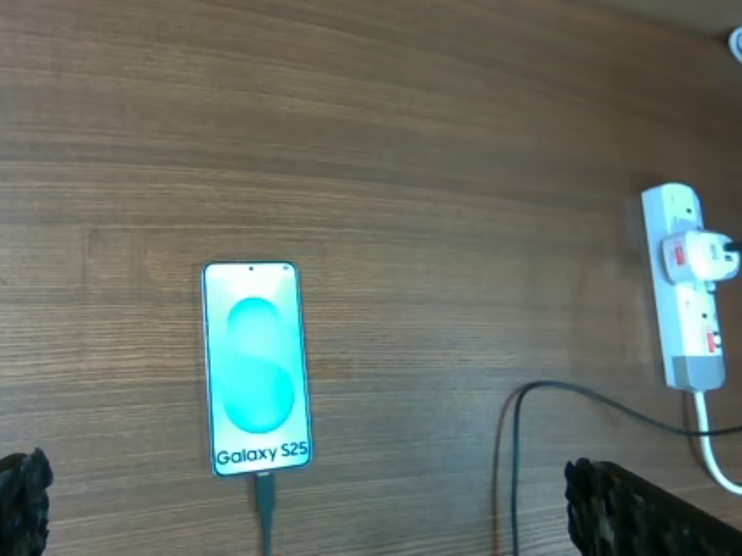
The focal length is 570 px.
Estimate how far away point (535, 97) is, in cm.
55.5
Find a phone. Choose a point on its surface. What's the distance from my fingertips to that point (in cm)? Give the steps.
Where the fingertips would meet: at (312, 486), depth ≈ 9.5 cm
Phone: at (260, 439), depth ≈ 38.7 cm
Ahead = object depth − fingertip depth = 38.7 − 9.5 = 29.2 cm
Right of the fingertips ≈ -3.9 cm
Down from the fingertips ≈ 7.1 cm
Distance = √(ahead² + right² + down²) = √(29.2² + (-3.9)² + 7.1²) = 30.3 cm
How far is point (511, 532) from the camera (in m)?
0.455
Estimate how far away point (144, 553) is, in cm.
35.4
